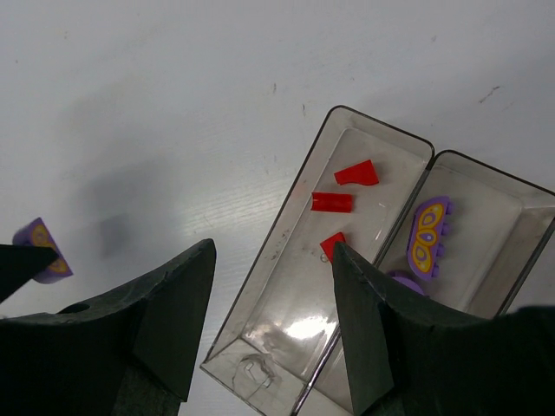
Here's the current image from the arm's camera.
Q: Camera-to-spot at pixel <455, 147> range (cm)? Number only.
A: 27.6
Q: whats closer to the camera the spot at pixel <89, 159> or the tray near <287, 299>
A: tray near <287, 299>
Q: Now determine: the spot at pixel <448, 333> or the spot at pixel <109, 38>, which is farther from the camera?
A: spot at pixel <109, 38>
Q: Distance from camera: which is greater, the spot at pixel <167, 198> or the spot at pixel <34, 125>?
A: spot at pixel <34, 125>
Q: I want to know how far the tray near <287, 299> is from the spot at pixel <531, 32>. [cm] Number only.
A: 29.6
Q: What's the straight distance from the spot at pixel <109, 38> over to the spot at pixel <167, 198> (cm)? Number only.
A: 19.8
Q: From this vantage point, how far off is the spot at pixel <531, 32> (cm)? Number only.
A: 26.2
